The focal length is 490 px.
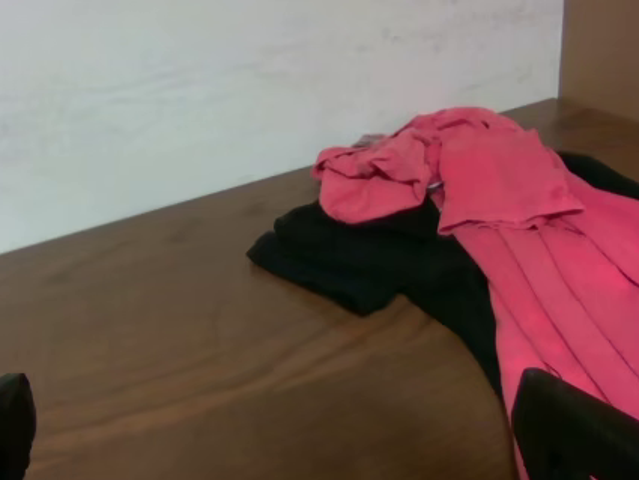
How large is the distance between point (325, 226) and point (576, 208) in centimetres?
20.7

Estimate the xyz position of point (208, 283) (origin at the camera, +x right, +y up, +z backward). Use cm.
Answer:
(-10.4, -4.0, -44.5)

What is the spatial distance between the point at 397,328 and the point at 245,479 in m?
0.149

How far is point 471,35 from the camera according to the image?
2.083 ft

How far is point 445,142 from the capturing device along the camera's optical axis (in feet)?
1.634

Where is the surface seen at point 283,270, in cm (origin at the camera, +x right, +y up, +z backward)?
(-3.3, -2.6, -43.0)

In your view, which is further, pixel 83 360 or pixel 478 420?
pixel 83 360

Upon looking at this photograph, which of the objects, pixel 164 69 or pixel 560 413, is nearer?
pixel 560 413

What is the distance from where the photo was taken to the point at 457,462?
26.8 cm

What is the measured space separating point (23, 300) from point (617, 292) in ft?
1.673

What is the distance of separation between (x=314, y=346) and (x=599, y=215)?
23.4cm

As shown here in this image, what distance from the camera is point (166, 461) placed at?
28.9 cm

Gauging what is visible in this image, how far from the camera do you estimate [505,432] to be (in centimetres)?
28.0

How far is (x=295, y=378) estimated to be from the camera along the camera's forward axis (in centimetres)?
33.3

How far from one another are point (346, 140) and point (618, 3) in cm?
34.0

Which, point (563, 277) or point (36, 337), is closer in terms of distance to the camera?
point (563, 277)

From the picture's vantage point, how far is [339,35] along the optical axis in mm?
581

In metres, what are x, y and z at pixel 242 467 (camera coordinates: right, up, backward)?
(-0.045, -0.131, -0.281)

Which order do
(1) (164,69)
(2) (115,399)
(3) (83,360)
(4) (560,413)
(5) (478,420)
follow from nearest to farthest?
(4) (560,413), (5) (478,420), (2) (115,399), (3) (83,360), (1) (164,69)

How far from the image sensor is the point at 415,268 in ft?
1.259

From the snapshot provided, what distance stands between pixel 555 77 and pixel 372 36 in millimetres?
284

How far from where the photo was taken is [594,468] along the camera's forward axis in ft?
0.257

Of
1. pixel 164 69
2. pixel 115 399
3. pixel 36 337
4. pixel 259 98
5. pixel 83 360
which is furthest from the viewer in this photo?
pixel 259 98
